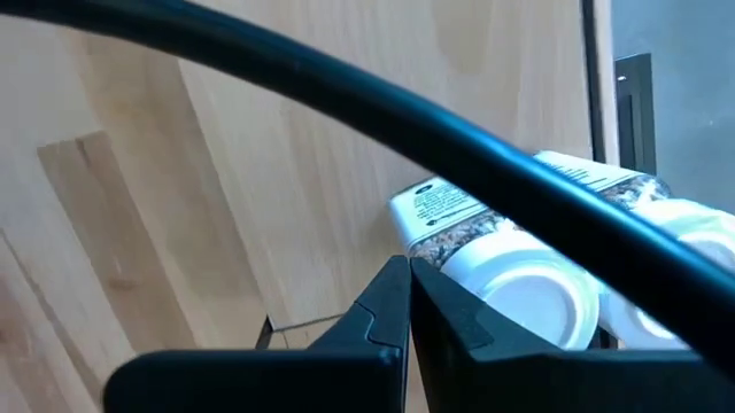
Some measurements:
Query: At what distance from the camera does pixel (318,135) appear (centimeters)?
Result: It's 19.5 cm away.
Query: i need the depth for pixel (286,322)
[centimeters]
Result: Roughly 22.2 cm.
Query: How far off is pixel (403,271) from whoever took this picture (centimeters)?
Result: Its depth is about 9.2 cm.
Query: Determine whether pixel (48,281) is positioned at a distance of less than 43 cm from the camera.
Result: Yes.
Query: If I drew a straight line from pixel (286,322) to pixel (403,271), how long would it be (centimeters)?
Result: Best guess: 15.2 cm.
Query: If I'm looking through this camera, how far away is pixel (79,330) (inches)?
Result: Roughly 10.2 in from the viewpoint.
